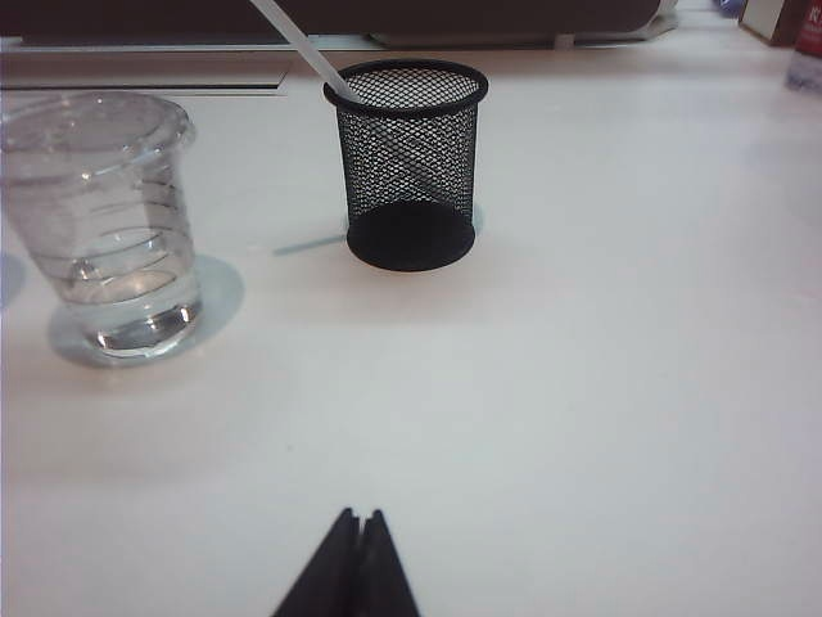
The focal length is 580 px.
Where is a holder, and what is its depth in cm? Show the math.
Location: (409, 154)
Edge pixels: (405, 59), (405, 270)
Span in pixels = 270 - 59 = 211 px
True span ≈ 12.8 cm
Depth = focal length * true span / span in pixels = 580 * 12.8 / 211 = 35.2 cm
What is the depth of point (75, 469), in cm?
24.5
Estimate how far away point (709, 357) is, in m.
0.294
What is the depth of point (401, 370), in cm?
28.8
